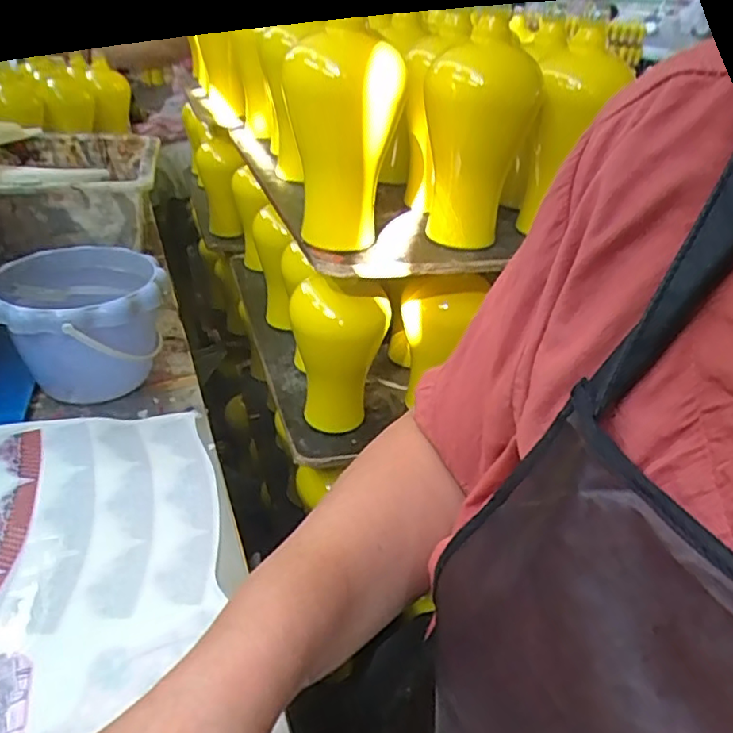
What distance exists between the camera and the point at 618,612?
0.621 feet

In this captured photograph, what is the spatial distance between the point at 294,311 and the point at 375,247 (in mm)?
125

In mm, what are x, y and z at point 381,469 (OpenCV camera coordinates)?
(9, 60, 355)

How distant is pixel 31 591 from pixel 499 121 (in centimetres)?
51.4

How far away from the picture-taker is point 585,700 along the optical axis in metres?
0.193

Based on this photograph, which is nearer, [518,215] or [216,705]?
[216,705]

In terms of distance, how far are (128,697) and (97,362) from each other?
0.302m

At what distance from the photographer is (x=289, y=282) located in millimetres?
728

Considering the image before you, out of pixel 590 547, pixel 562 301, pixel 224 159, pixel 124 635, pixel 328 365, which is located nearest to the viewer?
pixel 590 547

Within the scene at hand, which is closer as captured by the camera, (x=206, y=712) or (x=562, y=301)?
(x=206, y=712)

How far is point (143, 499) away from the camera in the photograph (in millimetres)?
488

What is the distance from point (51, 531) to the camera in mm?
455

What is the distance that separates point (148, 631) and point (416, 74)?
0.561 m

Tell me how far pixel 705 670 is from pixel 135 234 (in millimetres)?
865

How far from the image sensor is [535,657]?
209 millimetres

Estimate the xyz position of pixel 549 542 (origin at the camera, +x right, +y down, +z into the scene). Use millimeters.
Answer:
(64, 62, 214)

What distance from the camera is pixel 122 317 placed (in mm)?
540

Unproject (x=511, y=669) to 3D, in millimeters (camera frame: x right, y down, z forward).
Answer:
(52, 108, 218)

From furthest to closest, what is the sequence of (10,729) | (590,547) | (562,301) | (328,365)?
(328,365) → (10,729) → (562,301) → (590,547)

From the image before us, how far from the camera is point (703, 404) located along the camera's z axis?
200 millimetres

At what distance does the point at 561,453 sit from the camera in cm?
22.8

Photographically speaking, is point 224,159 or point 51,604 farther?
point 224,159

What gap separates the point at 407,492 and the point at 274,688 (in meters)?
0.137
